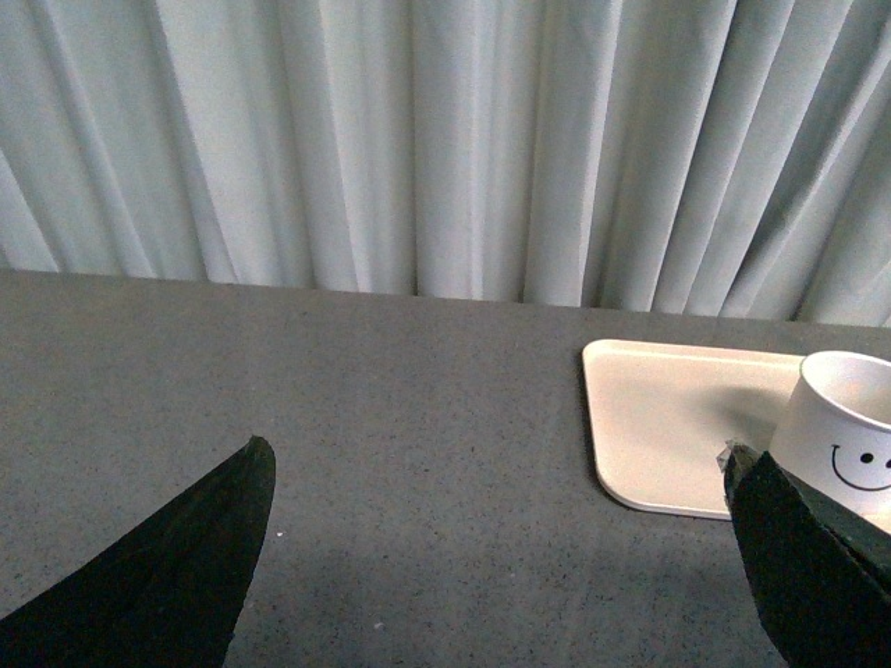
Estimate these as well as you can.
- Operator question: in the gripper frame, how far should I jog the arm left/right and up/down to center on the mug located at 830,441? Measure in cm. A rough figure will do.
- Right 24 cm / down 16 cm
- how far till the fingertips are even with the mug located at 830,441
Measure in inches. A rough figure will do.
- 8 in
